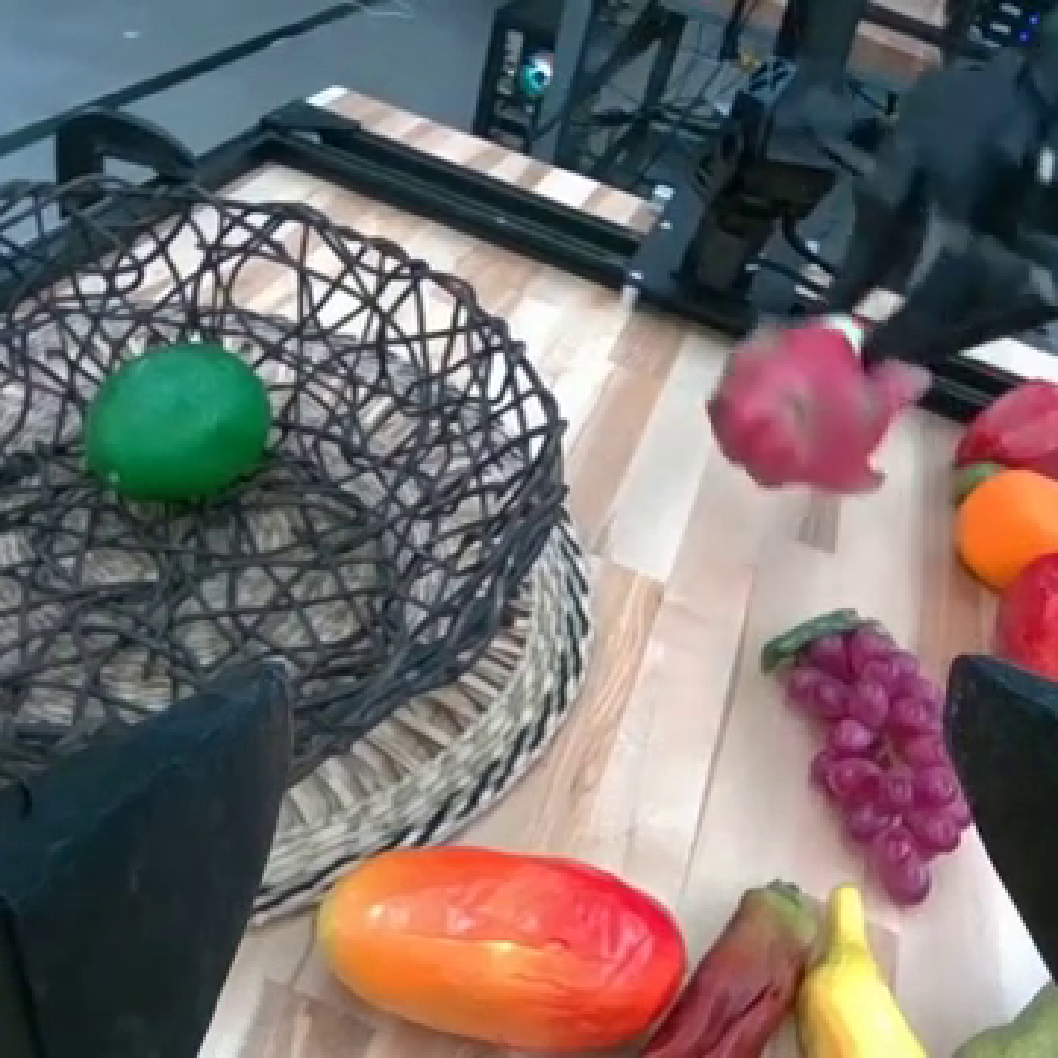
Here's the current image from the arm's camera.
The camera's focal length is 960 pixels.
(1) Does a 4 cm opening suffice to grasp the green fruit at (180, 415) across its width? Reply YES or NO.
Solution: NO
(2) Need depth of the green fruit at (180, 415) from the camera.
Solution: ~40.9 cm
